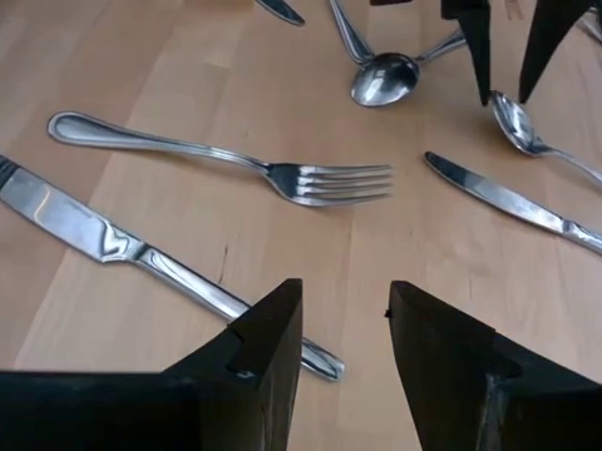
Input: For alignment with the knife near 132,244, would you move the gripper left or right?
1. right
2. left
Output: 2
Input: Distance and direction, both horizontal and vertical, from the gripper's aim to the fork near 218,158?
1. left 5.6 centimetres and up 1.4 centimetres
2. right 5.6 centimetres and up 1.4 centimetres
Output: 1
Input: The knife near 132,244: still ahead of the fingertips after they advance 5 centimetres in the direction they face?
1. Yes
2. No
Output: 1
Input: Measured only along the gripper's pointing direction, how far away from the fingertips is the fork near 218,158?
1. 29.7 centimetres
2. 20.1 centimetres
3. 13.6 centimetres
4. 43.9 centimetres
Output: 3
